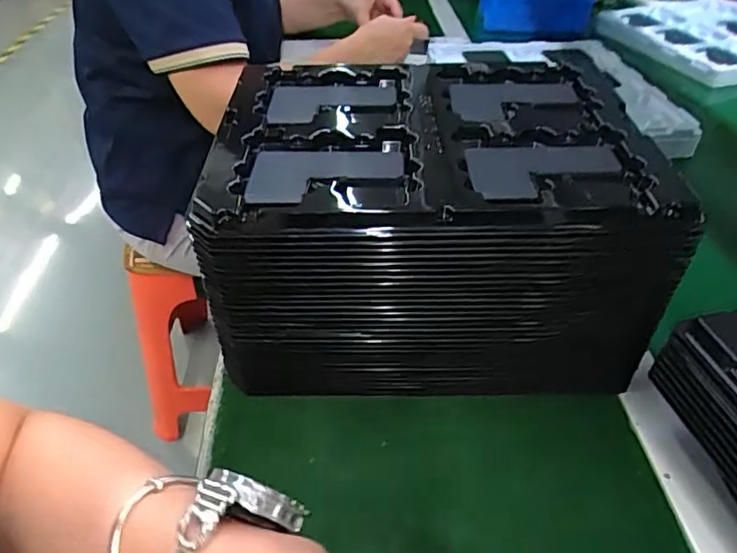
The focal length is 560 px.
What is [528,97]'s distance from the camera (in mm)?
430

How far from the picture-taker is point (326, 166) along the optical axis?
14.20 inches

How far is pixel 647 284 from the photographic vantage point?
343 millimetres

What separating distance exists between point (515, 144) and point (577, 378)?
17.1 cm

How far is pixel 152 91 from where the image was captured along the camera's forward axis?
0.759m

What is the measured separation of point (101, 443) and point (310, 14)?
3.140ft

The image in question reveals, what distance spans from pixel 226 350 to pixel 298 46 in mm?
746

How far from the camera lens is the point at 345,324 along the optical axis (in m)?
0.375

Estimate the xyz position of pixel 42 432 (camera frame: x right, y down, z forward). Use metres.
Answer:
(-0.176, 0.084, 0.303)

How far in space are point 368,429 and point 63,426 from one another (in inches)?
7.49

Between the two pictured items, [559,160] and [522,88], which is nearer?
[559,160]

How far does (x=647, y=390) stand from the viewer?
41.3cm

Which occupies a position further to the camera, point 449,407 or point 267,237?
point 449,407

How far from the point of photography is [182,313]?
144.1 centimetres

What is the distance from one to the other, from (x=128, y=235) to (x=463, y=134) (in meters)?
0.675

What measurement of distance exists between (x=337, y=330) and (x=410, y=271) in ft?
0.228

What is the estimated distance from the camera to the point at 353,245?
0.322 meters

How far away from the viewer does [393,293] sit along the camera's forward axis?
1.173 feet

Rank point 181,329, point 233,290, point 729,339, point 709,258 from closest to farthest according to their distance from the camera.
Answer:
1. point 729,339
2. point 233,290
3. point 709,258
4. point 181,329

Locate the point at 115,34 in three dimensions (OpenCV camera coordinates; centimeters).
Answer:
(-33.2, -31.8, 73.8)

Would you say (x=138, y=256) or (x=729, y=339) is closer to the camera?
(x=729, y=339)

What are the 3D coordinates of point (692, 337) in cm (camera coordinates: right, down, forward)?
(17.7, 3.3, 30.7)

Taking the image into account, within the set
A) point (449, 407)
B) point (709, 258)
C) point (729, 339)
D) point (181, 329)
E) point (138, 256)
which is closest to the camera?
point (729, 339)
